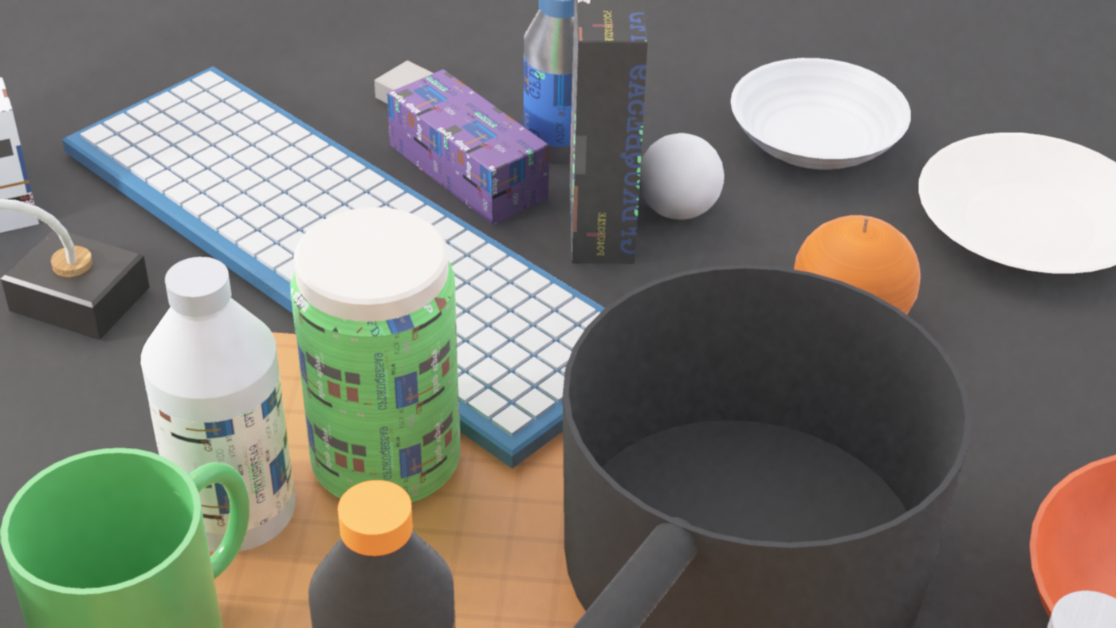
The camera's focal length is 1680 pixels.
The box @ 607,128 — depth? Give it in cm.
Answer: approximately 101.9 cm
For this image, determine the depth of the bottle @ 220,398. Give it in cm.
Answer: approximately 82.4 cm
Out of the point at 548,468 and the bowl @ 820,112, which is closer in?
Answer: the point at 548,468
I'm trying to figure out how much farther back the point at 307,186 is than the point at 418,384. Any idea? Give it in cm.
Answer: approximately 24.9 cm
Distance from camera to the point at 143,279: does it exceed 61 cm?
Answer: yes
